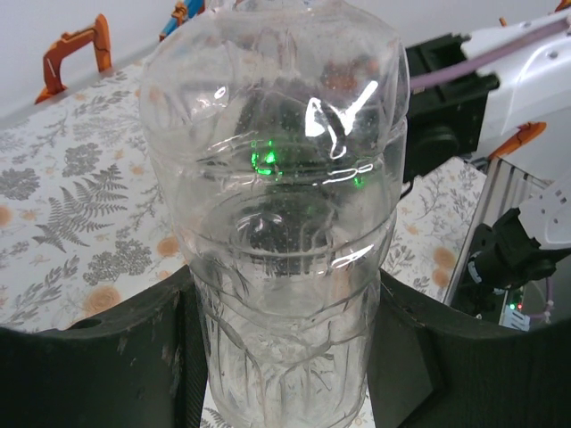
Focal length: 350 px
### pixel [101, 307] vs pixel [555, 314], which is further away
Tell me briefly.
It's pixel [555, 314].

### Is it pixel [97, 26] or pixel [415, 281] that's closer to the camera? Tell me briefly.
Pixel [415, 281], by the look of it.

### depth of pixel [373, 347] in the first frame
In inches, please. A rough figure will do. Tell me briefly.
Around 4 inches.

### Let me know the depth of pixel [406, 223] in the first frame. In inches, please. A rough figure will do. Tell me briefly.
I'd say 23 inches.

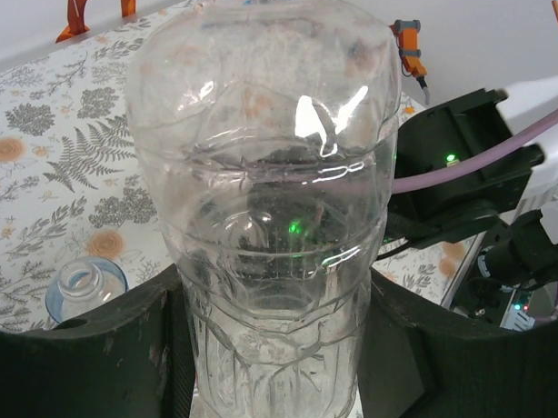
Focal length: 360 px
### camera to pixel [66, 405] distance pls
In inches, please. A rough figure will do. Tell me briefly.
About 2 inches.

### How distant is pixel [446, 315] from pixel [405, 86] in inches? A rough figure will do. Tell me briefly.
Best guess: 32 inches.

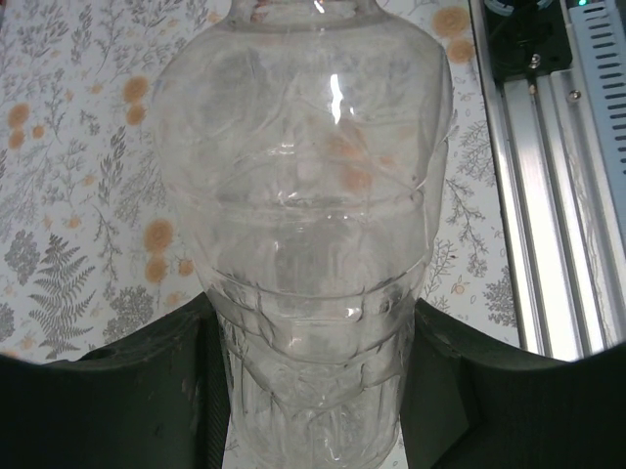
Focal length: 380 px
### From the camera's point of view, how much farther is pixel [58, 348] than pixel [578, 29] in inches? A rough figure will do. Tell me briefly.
By about 3 inches.

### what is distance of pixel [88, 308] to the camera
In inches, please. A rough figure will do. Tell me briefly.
18 inches.

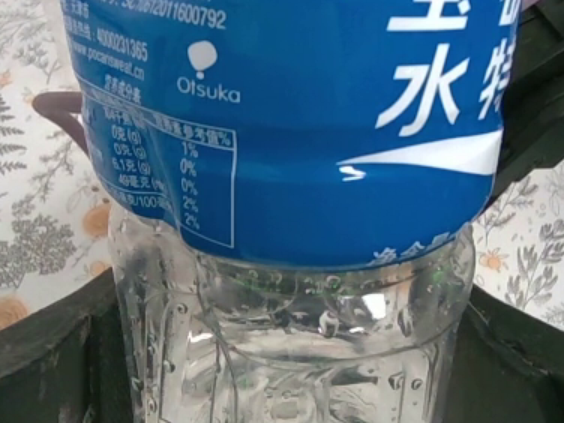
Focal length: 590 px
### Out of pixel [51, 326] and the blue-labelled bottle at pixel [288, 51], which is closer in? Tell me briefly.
I'd say the blue-labelled bottle at pixel [288, 51].

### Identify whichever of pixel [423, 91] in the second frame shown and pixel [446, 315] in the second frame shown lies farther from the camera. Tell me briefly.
I think pixel [423, 91] in the second frame shown.

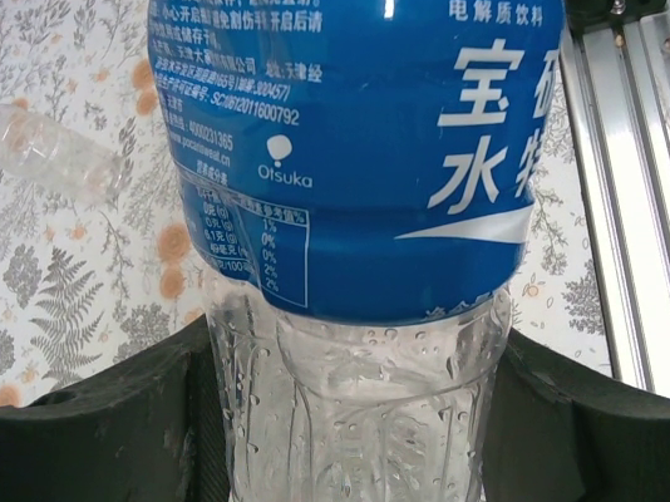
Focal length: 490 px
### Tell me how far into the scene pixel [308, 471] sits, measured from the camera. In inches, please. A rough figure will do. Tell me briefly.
Roughly 4 inches.

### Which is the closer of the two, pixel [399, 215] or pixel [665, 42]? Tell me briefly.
Pixel [399, 215], I think.

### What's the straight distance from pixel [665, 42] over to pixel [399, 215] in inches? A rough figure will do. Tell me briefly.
~17 inches

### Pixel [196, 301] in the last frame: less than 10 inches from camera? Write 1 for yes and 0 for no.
0

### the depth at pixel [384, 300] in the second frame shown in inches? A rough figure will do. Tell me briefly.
Its depth is about 4 inches.

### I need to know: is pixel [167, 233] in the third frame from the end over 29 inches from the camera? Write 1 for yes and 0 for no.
0

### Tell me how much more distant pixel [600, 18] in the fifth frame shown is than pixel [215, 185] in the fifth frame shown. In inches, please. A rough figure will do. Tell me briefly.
Depth difference is 12 inches.

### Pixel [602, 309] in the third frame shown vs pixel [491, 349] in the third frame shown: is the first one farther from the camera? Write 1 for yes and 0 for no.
1

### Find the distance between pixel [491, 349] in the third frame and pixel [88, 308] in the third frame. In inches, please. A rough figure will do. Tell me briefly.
~19 inches

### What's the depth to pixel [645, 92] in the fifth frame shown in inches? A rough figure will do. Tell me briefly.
It's 14 inches away.

